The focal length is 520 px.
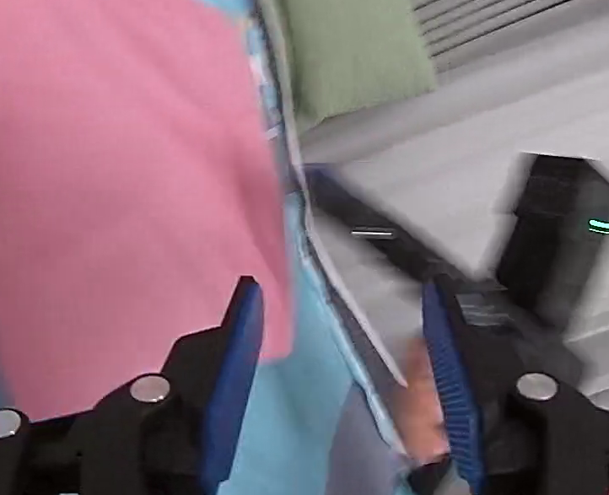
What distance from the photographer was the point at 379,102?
950mm

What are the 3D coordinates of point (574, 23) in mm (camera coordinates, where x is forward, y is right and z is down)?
(940, 589, -472)

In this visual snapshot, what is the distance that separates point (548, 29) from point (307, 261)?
783mm

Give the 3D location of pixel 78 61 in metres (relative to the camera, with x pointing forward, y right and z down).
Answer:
(0.215, -0.108, -0.082)

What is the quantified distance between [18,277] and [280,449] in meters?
0.208

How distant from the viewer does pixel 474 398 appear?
83 millimetres

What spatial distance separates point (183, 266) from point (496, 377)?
0.588 ft

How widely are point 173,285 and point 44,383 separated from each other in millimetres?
81

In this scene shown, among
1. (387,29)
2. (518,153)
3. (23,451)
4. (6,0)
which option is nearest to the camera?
(23,451)

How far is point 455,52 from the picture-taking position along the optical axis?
1053mm

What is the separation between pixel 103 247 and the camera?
20.3 centimetres

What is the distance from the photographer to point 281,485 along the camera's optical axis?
30.1 centimetres

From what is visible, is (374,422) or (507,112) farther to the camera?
(507,112)

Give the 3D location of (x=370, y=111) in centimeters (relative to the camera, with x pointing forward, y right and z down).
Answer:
(116.7, 15.3, -31.3)

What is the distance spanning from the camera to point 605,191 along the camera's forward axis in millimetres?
202

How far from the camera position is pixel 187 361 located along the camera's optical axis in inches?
3.73

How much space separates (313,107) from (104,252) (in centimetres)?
75.3

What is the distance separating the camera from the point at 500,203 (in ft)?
3.608

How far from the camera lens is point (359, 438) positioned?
54.5 cm

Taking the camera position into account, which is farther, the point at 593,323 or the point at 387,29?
the point at 593,323

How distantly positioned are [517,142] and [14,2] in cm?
106.2

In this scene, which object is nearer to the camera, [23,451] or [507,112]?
[23,451]

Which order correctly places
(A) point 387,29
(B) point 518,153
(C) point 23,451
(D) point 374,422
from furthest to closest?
(B) point 518,153, (A) point 387,29, (D) point 374,422, (C) point 23,451
